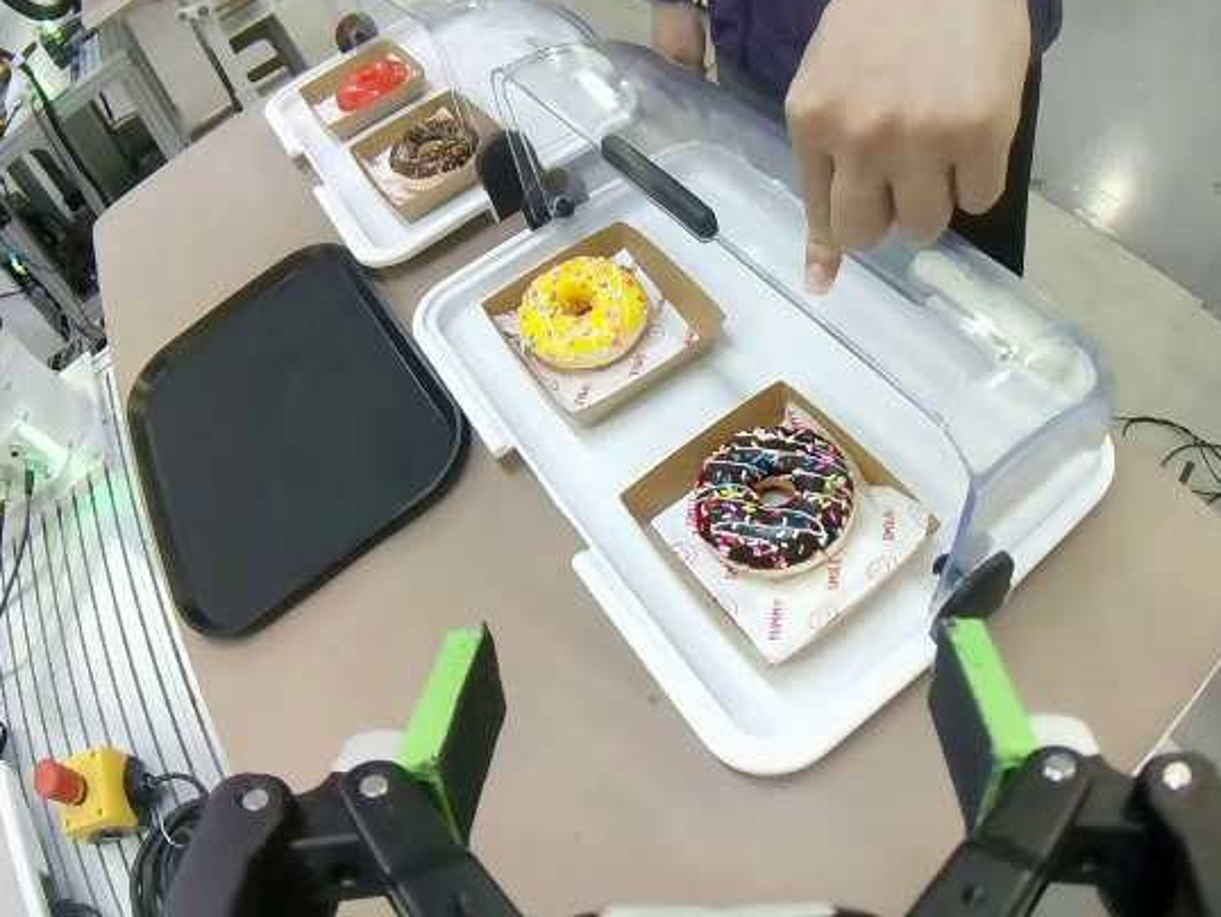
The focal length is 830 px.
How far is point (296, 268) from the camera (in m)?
0.736
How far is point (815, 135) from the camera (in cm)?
28.0
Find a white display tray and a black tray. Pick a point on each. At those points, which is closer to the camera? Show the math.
White display tray: pixel (765, 718), depth ≈ 40.5 cm
Black tray: pixel (291, 423), depth ≈ 63.1 cm
Compare the depths: 40.5 < 63.1
Closer: white display tray
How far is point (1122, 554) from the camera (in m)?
0.409
